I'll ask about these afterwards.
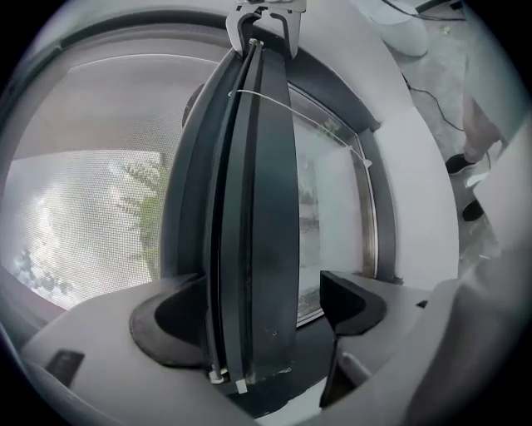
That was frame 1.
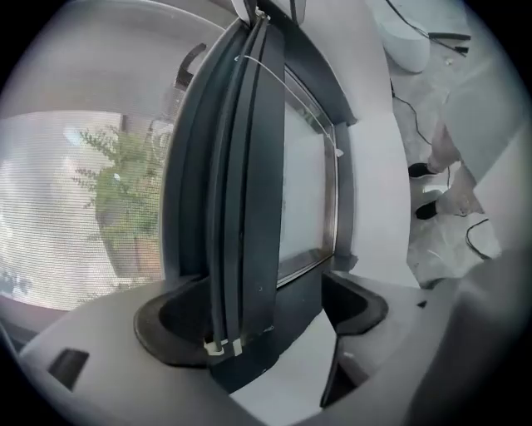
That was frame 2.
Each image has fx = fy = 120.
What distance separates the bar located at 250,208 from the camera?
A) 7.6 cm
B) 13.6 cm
B
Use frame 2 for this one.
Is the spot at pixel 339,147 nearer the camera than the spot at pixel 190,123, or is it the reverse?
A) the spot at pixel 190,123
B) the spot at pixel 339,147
A
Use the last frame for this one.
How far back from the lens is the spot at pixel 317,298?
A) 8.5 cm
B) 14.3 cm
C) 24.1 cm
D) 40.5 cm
C
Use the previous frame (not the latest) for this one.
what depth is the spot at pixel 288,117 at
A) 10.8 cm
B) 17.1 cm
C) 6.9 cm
B
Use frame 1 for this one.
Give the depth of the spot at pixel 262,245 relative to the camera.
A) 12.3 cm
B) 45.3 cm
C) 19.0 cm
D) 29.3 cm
A
